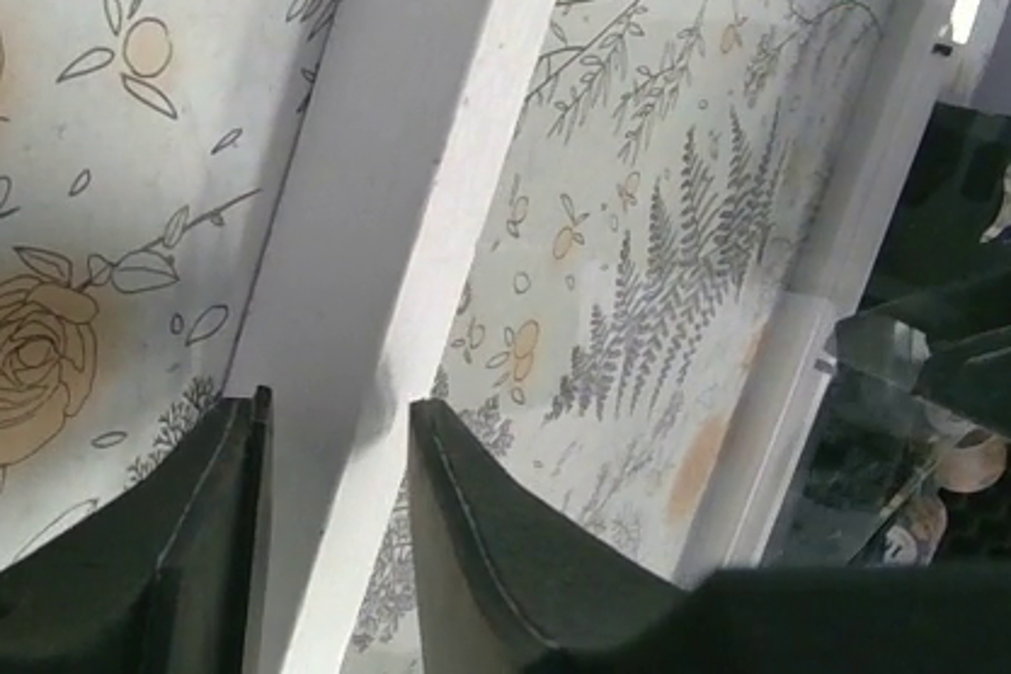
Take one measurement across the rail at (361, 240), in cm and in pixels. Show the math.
Actual size ≈ 3.1 cm
Endpoints: (275, 212), (466, 274)
Apparent size = sqrt((466 - 275)^2 + (274 - 212)^2) = 201 px
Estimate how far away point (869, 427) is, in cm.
47.3
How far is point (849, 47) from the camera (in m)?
0.382
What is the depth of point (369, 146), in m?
0.152
